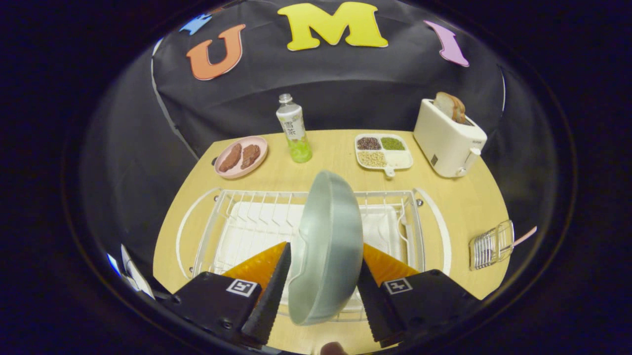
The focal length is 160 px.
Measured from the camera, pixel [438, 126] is 31.5 centimetres away.
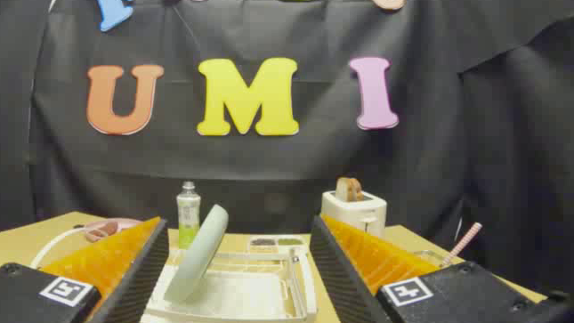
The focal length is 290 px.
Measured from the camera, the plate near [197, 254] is 34.6 centimetres away.
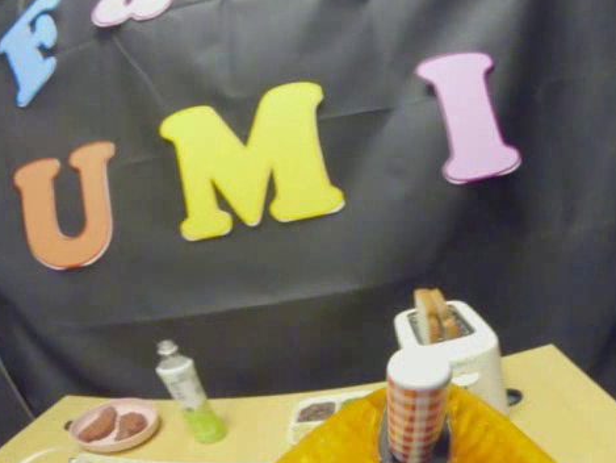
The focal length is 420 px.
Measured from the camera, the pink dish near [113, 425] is 67.7 centimetres away.
